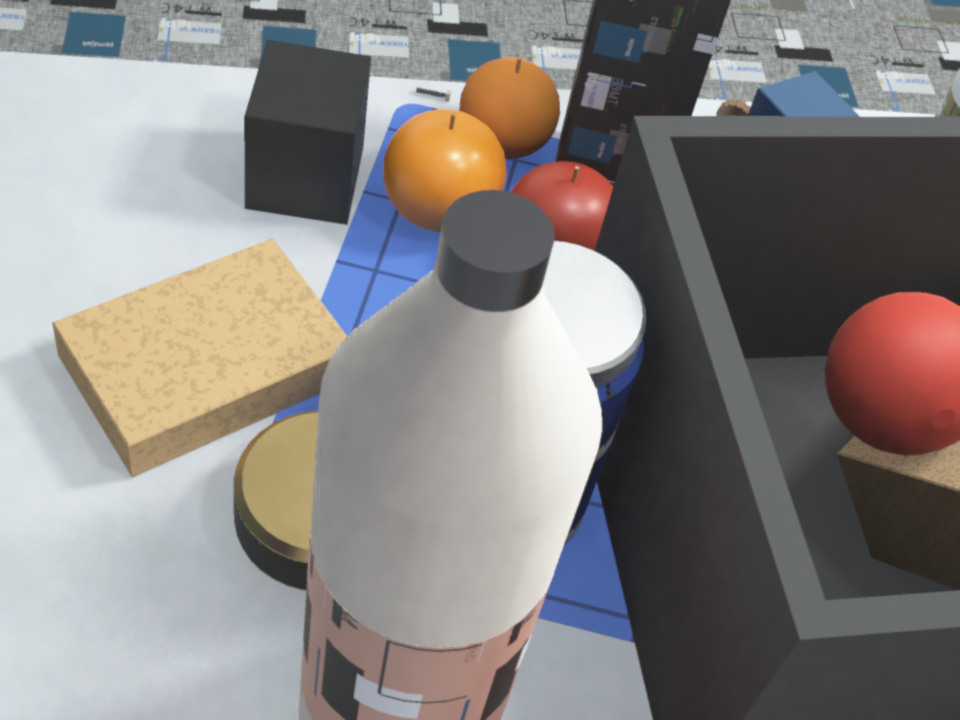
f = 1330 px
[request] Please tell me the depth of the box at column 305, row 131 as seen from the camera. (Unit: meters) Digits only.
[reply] 0.717
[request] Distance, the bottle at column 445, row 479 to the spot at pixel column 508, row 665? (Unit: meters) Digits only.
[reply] 0.134
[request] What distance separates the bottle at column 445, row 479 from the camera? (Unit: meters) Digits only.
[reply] 0.378
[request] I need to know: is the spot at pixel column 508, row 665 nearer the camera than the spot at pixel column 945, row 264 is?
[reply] Yes
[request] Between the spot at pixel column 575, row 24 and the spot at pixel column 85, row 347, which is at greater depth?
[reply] spot at pixel column 575, row 24
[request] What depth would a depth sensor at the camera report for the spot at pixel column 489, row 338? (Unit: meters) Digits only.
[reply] 0.361
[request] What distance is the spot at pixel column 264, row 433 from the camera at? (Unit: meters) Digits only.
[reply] 0.632
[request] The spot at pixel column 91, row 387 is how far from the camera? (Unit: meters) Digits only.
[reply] 0.645
